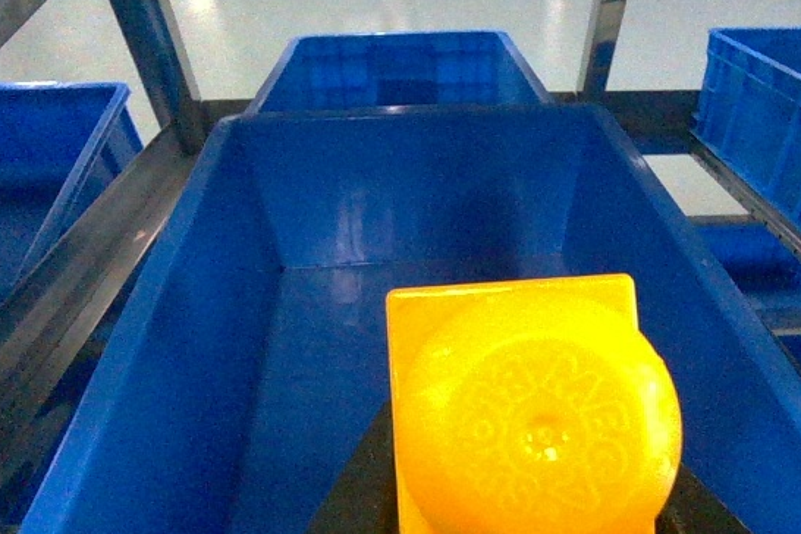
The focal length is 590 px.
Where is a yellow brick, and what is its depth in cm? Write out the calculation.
Location: (528, 440)
Edge pixels: (394, 466), (681, 449)
Size in pixels = sqrt((681 - 394)^2 + (466 - 449)^2) = 288 px
Actual size ≈ 3.2 cm
Depth = focal length * actual size / size in pixels = 590 * 3.2 / 288 = 6.6 cm
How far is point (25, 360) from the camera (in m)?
0.552
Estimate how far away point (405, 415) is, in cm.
6.7
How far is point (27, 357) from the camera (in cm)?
55.4
